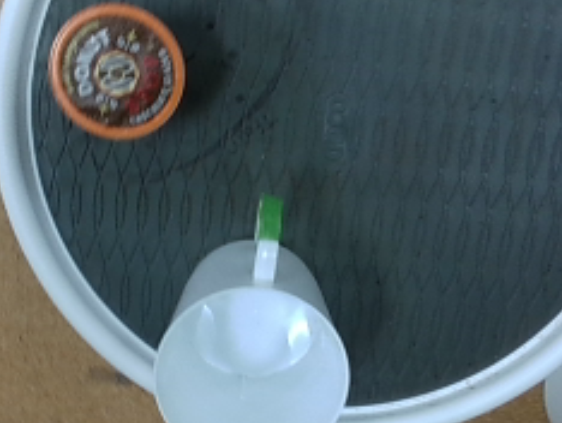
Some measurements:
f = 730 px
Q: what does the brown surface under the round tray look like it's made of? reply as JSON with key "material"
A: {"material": "wood"}
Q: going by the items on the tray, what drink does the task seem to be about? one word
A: coffee
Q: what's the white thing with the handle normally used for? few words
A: holding drinks
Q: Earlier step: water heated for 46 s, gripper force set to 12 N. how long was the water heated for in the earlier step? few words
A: 46 seconds
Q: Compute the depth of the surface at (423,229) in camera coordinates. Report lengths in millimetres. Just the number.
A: 342
